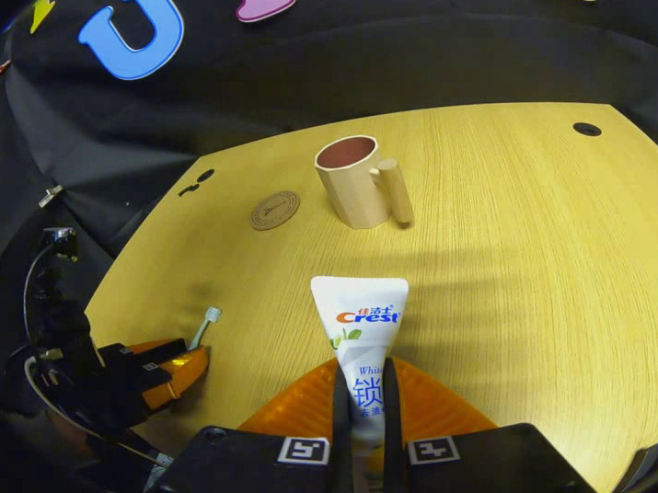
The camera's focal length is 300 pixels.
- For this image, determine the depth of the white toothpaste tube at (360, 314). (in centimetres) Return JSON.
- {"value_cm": 14.6}
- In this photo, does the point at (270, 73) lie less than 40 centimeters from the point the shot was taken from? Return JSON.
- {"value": false}
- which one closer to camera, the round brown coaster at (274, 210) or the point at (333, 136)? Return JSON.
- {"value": "round brown coaster at (274, 210)"}
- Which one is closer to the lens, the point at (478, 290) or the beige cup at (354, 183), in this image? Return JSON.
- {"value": "point at (478, 290)"}
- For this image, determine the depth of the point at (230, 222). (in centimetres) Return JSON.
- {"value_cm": 49.1}
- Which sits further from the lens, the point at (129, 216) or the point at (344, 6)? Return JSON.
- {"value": "point at (129, 216)"}
